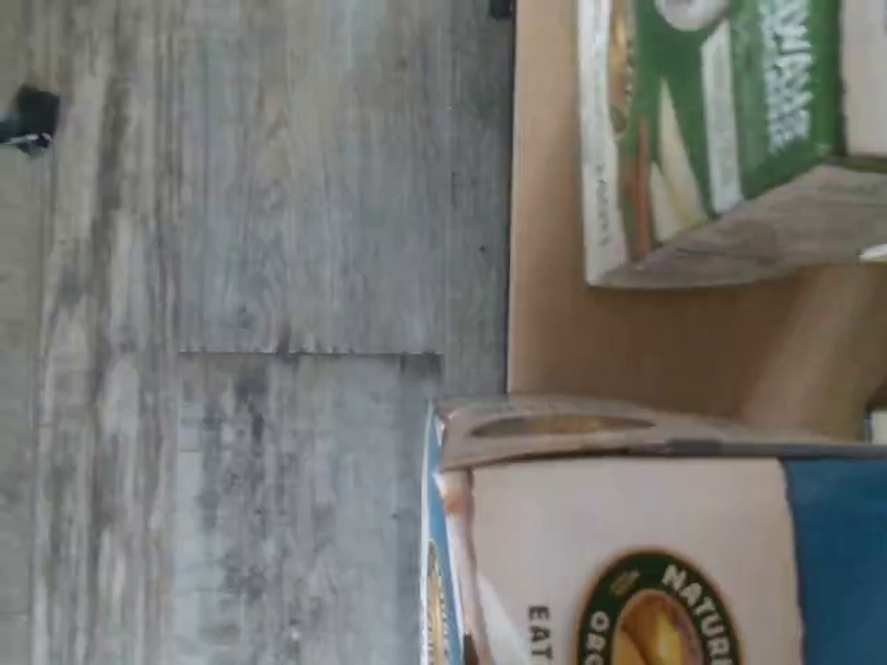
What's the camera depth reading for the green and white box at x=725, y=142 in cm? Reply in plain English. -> I'd say 17.5 centimeters.
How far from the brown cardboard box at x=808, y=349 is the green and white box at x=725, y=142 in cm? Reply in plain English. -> About 18.9 centimeters.
